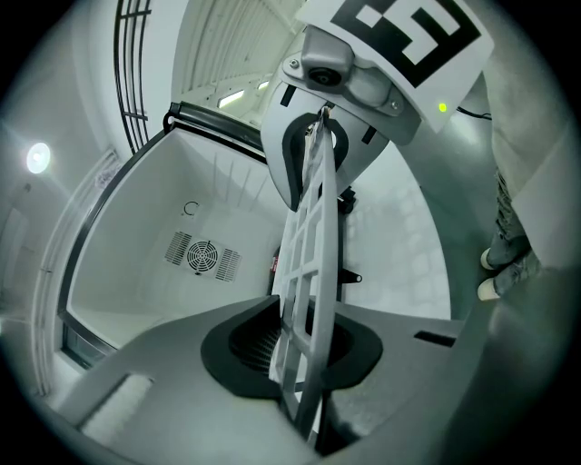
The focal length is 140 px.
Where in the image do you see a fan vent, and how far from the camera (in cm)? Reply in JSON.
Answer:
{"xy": [201, 256], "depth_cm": 32.7}

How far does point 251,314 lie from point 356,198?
0.356 m

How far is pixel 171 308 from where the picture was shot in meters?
0.251

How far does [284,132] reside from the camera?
3.70 inches

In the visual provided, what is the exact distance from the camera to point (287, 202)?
0.138 meters

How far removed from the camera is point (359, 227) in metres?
0.295

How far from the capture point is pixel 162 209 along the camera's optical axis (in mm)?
274

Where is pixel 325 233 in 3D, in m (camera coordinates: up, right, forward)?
(-0.001, 0.021, 0.076)

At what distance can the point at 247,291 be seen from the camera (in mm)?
356

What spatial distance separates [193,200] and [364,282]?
0.496 m

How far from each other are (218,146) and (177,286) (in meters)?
0.347

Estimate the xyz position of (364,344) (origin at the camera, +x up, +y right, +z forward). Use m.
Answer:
(-0.043, 0.029, 0.039)

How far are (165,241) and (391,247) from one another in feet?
1.720

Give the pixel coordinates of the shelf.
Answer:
(309, 264)

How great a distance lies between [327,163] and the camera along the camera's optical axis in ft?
0.334

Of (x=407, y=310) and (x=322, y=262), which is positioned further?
(x=407, y=310)

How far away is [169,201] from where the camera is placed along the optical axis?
0.295 m

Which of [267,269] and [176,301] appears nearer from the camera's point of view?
[176,301]

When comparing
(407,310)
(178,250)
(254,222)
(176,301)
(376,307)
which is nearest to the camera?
(407,310)
